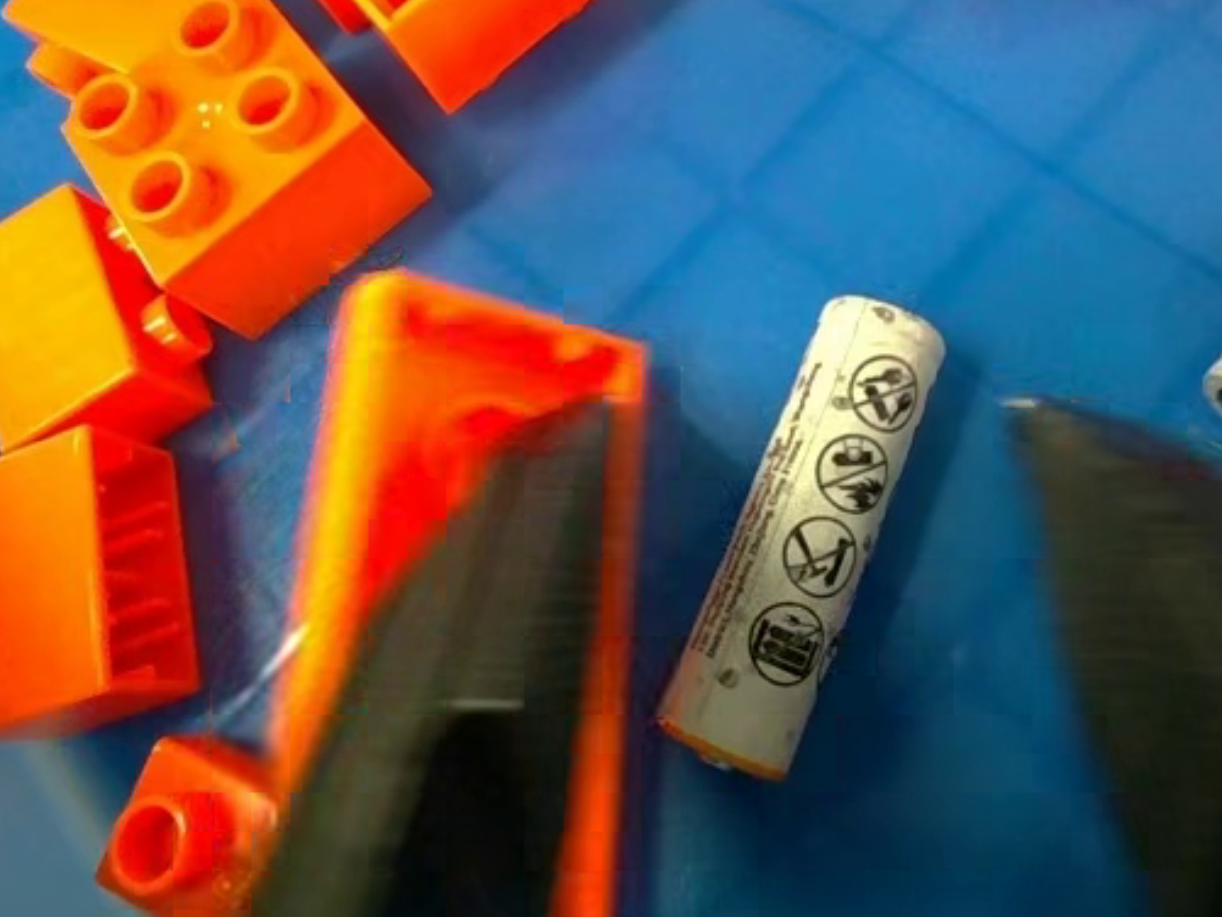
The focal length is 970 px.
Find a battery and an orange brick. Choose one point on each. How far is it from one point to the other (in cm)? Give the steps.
Battery: at (737, 703), depth: about 9.6 cm
Orange brick: at (76, 337), depth: about 11.4 cm
Gap in the image plane: about 8.6 cm
Depth gap = 11.4 - 9.6 = 1.8 cm
Total distance = sqrt(gap in the image plane^2 + depth gap^2) = sqrt(8.6^2 + 1.8^2) = 8.8 cm
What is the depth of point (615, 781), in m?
0.101
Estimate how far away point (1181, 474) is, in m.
0.083
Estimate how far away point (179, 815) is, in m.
0.093
